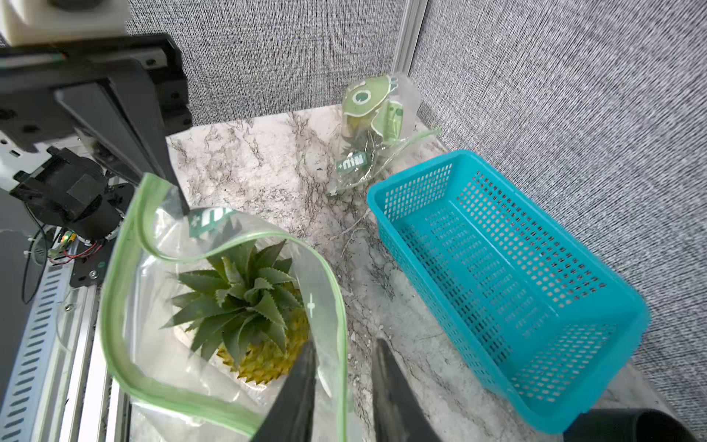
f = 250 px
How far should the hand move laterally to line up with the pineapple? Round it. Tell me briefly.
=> From here, 8 centimeters left.
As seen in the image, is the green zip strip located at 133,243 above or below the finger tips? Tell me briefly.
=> In the image, the green zip strip located at 133,243 is above the finger tips.
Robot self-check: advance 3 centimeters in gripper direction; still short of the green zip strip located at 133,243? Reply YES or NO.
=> YES.
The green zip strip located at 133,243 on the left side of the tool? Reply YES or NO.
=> YES.
